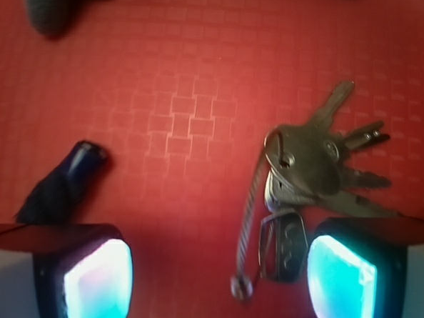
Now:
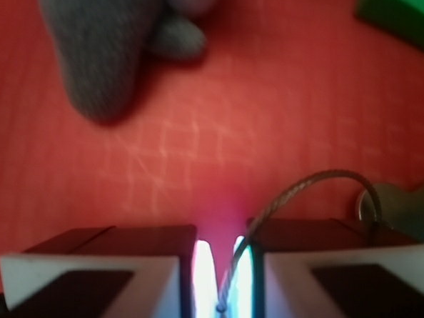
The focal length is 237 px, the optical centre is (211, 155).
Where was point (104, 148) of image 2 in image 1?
[51, 56]
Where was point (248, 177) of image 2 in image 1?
[142, 67]
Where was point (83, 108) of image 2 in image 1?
[35, 27]
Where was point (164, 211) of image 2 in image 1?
[86, 91]
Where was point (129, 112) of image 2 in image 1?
[67, 32]
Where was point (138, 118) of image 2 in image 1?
[72, 35]
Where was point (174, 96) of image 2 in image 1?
[95, 19]
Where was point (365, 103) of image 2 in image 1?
[230, 13]
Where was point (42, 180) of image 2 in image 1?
[13, 80]
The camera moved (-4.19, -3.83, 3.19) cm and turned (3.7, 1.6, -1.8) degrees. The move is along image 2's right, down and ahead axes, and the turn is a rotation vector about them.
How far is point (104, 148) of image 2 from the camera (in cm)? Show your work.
Same point in image 1: (51, 56)
Lens distortion: too large to triangulate
Estimated depth ~ 6.9 cm
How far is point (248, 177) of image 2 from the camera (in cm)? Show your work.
Same point in image 1: (142, 67)
Lens distortion: small
Corrected for the turn = (142, 67) rotated by (-3.7, -1.6, 1.8) degrees = (139, 81)
Shift in x = 139 - 248 = -109 px
Pixels from centre = 139 - 211 = -72 px
Depth = (focal length * move right - pixels from centre * move ahead) / shift = (237 * (-4.19) - (-72) * 3.19) / (-109) = (-993.03 - (-229.68)) / (-109) = -763.35 / (-109) = 7.0 cm
